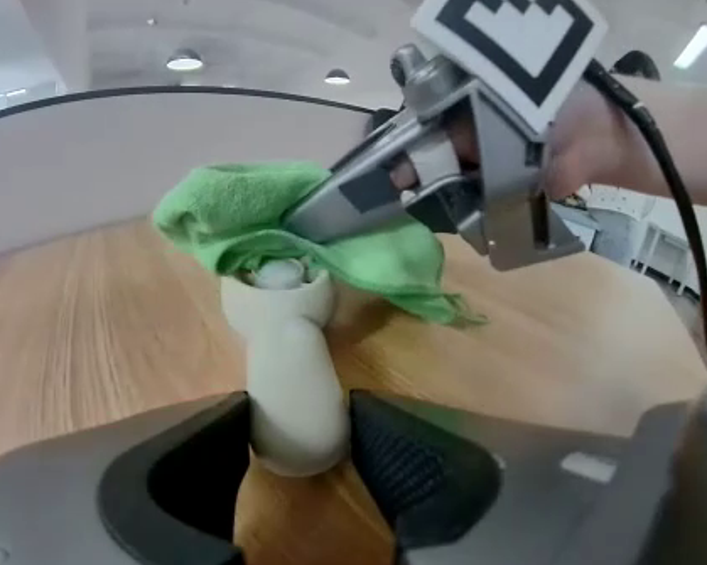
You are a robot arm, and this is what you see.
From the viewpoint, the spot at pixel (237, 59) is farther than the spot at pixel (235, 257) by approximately 166.7 inches.
